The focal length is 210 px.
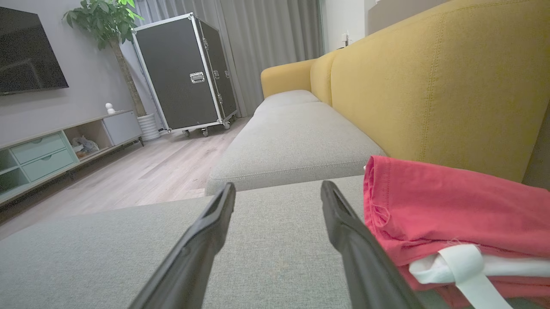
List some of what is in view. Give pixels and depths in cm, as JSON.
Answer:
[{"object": "garment", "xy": [447, 218], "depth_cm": 19.6}, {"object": "low cabinet", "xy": [56, 150], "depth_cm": 173.0}, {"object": "black wheeled case", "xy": [184, 73], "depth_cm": 235.4}]

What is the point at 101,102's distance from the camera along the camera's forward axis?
2593 mm

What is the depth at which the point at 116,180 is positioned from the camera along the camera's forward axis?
5.799ft

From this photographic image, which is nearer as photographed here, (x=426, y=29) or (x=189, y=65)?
(x=426, y=29)

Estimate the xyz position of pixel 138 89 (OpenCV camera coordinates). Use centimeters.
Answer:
(-209.6, -126.5, 318.7)

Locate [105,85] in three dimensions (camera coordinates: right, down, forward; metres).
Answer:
(-2.197, -1.124, 2.675)

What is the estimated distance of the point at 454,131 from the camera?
1.537ft

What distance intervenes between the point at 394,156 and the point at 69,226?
0.809m

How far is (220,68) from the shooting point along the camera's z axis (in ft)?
9.077

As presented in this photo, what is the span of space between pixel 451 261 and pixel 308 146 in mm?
509

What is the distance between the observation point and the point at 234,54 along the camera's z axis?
10.686ft

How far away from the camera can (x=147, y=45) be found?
7.398 feet

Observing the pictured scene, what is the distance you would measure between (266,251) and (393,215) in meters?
0.148

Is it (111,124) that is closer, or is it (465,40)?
(465,40)

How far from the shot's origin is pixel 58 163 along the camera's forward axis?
68.44 inches

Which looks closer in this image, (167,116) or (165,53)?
(165,53)

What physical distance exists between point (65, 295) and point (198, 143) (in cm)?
232.9

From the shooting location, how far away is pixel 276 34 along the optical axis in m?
3.112
